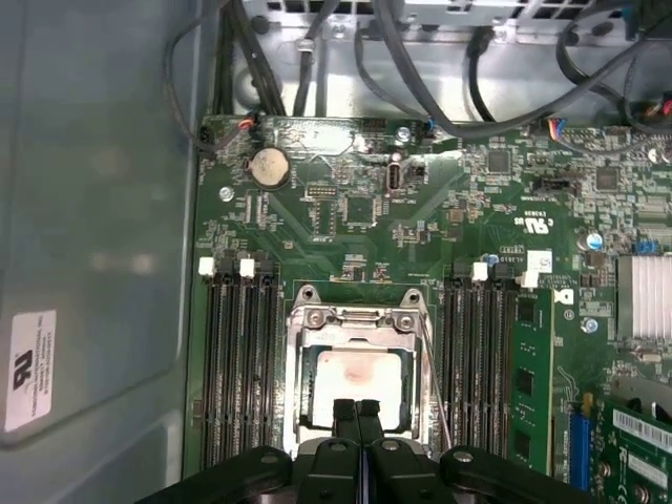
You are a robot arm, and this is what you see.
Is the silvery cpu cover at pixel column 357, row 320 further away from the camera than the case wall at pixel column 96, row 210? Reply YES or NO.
YES
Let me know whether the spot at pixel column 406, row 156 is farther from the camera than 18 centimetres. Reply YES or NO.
YES
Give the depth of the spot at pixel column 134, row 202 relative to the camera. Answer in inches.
Somewhere near 6.6 inches.
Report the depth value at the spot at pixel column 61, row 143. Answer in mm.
123 millimetres.
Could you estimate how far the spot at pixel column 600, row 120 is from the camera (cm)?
Around 23.4 centimetres.
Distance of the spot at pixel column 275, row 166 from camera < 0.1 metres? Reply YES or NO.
NO
